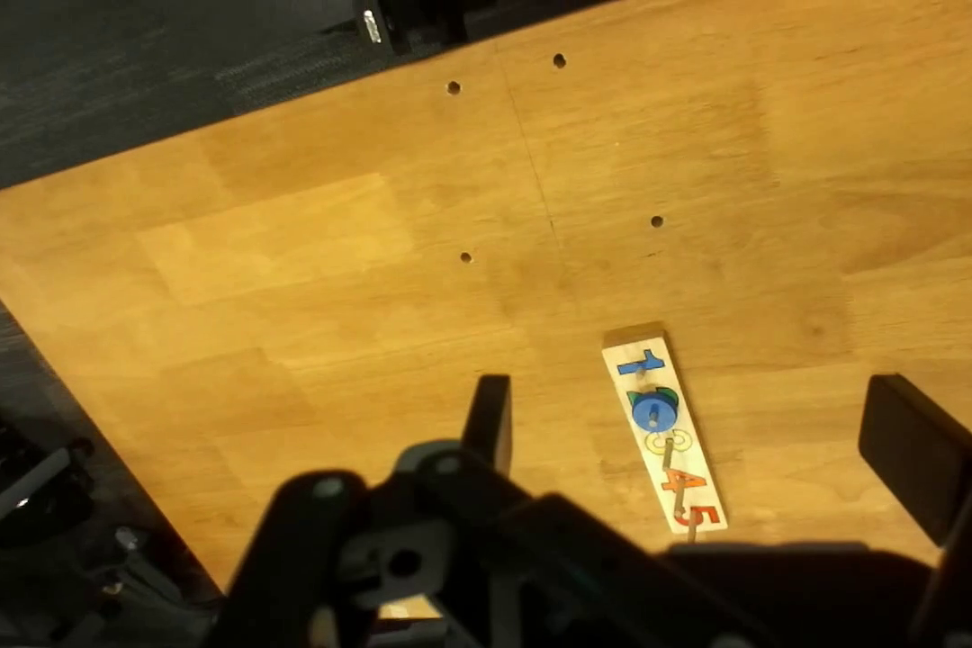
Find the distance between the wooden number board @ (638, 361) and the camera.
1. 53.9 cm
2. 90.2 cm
1.
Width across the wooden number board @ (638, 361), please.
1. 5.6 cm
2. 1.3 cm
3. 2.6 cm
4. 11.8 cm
1.
